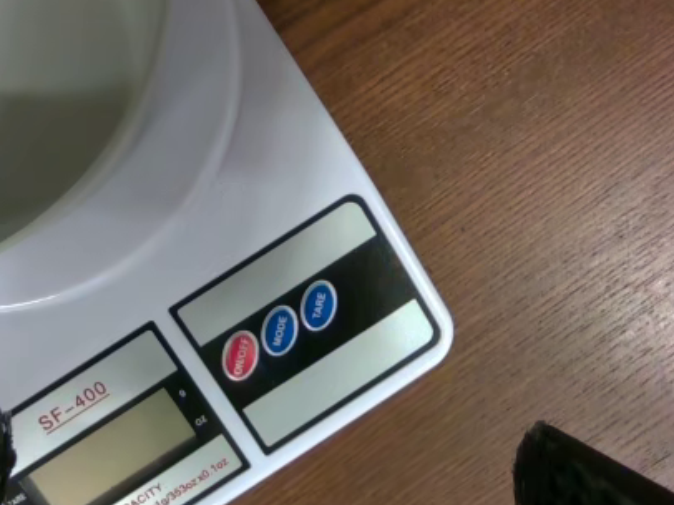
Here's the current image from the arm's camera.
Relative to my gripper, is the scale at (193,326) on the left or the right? left
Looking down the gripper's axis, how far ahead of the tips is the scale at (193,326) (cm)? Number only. 6.8
